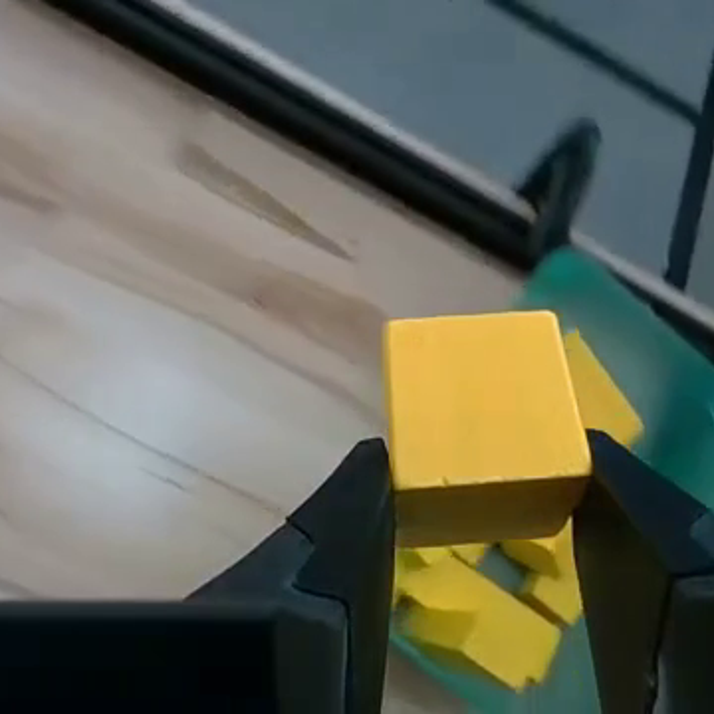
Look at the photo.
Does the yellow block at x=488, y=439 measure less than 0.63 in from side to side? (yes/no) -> no
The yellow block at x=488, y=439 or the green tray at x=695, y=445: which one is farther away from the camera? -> the green tray
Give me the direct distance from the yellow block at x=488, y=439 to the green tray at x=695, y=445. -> approximately 0.256 m
